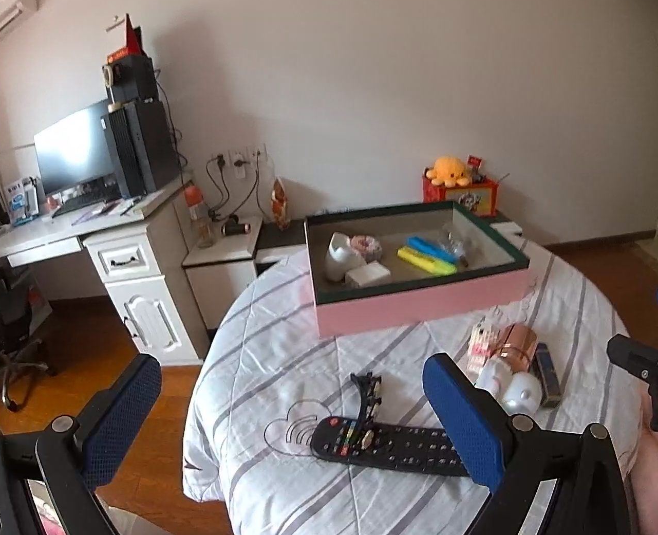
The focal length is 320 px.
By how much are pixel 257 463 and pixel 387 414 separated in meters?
0.12

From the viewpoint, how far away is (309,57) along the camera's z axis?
1.14m

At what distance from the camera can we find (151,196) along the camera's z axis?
98.7 cm

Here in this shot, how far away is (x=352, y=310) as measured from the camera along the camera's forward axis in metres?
0.34

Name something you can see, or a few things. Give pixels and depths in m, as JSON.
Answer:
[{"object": "black remote", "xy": [392, 446], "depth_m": 0.215}, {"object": "dark hair clip", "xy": [369, 396], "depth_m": 0.260}]

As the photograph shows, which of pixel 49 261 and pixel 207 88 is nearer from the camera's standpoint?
pixel 207 88

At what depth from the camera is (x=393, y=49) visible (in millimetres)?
1148

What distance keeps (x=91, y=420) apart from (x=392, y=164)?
1.49 metres

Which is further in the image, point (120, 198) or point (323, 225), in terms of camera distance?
point (120, 198)

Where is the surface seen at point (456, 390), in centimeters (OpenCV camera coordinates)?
(4.0, 3.7, 8.5)

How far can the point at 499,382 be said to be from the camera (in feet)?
0.71

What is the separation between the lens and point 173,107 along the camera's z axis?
1.17 metres

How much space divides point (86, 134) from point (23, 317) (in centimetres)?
95.5

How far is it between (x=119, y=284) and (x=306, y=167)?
933mm

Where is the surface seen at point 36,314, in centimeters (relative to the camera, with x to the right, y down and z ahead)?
(-195.4, 33.5, 143.4)

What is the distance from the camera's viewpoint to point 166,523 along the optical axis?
2.045 ft

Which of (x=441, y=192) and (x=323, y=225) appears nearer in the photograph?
(x=323, y=225)

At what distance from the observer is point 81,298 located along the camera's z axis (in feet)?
5.34
